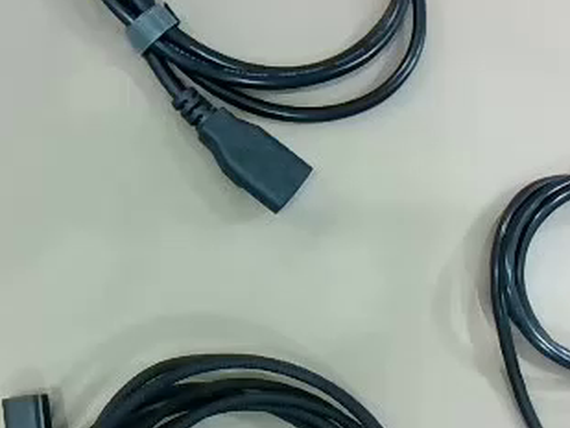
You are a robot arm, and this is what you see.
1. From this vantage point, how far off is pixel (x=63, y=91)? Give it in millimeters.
258 mm
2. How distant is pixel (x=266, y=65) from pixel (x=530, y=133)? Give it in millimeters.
134 mm
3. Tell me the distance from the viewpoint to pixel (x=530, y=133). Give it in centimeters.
31.3 cm
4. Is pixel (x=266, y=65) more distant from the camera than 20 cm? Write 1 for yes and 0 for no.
1
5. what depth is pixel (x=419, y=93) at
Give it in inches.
11.8 in
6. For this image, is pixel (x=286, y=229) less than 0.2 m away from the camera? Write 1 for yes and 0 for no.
0
